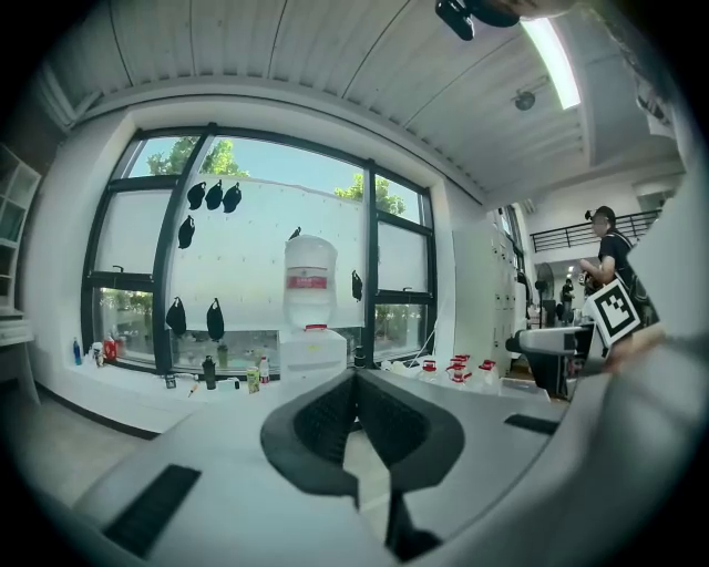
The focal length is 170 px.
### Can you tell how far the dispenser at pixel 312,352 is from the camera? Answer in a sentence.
Looking through the camera, the dispenser at pixel 312,352 is about 2 feet away.

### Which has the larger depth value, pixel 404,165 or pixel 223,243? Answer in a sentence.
In this photo, of pixel 404,165 and pixel 223,243, the more distant one is pixel 404,165.

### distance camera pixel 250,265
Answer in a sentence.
The z-distance from the camera to pixel 250,265 is 4 feet.

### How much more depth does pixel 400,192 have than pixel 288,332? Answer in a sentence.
Compared with pixel 288,332, pixel 400,192 is farther from the lens by 4 feet.

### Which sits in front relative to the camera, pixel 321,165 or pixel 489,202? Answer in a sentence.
Comparing how far pixel 321,165 and pixel 489,202 are from the camera, the nearer is pixel 321,165.

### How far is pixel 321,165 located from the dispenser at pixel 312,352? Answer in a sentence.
As the crow flies, pixel 321,165 to the dispenser at pixel 312,352 is 6 feet.

